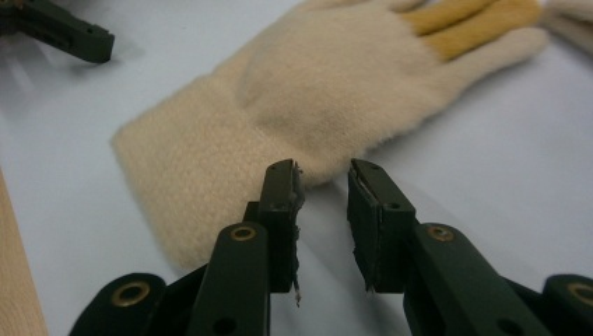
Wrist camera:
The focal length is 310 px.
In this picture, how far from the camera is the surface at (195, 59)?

~17.7 cm

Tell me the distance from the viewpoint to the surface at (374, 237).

~7.3 cm

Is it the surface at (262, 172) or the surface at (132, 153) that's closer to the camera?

the surface at (262, 172)

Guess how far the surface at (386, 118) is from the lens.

~11.2 cm

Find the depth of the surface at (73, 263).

~12.5 cm

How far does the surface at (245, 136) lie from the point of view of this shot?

~12.9 cm

